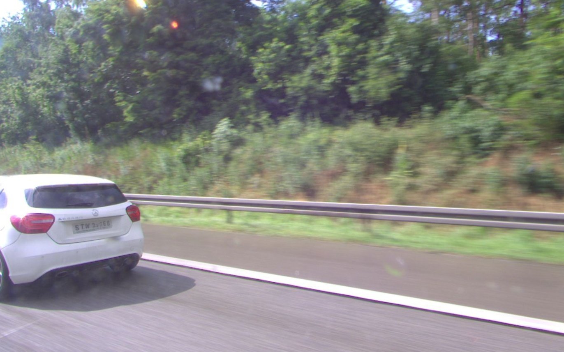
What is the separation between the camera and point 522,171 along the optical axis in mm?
9610

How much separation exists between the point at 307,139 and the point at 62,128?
910 inches

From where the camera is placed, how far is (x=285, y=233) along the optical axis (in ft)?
30.8

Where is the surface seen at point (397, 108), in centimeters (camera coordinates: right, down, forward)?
(462, -258, 1576)

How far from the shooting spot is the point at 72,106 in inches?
1200

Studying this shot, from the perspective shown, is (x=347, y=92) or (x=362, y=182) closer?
(x=362, y=182)

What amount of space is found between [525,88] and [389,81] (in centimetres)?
450

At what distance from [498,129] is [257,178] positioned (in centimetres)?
808

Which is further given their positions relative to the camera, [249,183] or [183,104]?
[183,104]

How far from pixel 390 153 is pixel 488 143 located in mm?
2918

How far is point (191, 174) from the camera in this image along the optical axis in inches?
595

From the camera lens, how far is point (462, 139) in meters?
11.6

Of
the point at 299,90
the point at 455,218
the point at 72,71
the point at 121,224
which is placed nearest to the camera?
the point at 121,224

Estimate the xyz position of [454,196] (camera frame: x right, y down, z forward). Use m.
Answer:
(4.67, 0.52, 10.62)

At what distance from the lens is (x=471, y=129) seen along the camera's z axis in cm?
1186

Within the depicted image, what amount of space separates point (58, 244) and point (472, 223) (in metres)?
6.50

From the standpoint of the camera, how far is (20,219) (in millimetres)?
4733

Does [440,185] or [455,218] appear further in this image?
[440,185]

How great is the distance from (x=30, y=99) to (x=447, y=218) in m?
33.3

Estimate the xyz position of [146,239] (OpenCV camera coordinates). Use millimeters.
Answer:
(-1724, 775, 5321)

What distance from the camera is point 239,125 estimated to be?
775 inches

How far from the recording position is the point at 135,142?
22476mm

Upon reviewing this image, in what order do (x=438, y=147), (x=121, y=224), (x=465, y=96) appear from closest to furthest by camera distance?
(x=121, y=224)
(x=438, y=147)
(x=465, y=96)
